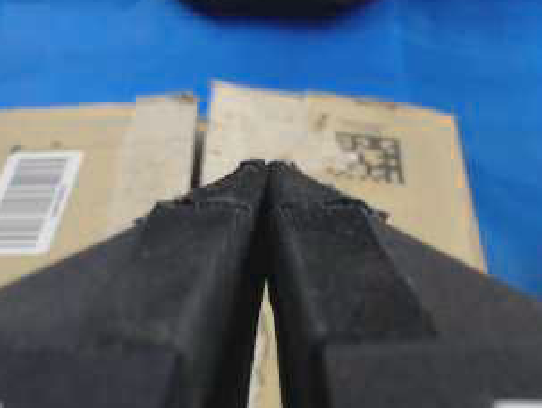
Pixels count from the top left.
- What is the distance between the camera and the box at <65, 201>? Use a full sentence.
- The distance between the lens and the box at <65, 201> is 40.7 cm.
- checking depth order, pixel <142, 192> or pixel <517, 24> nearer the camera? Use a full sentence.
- In the comparison between pixel <142, 192> and pixel <517, 24>, the closer to the camera is pixel <142, 192>.
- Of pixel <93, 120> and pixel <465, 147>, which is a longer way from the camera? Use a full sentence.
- Of the pair pixel <93, 120> and pixel <465, 147>, the one farther out is pixel <465, 147>.
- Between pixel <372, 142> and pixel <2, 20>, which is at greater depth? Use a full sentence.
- Comparing how far pixel <372, 142> and pixel <2, 20> are from the camera, the farther is pixel <2, 20>.
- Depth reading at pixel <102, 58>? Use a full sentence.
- The camera's distance to pixel <102, 58> comes out to 71.6 cm.
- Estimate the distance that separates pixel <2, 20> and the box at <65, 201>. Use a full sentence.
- The 3D distance between pixel <2, 20> and the box at <65, 201> comes to 38.5 cm.
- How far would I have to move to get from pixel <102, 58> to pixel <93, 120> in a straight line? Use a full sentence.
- Measured in 3D, the distance from pixel <102, 58> to pixel <93, 120> is 27.5 cm.
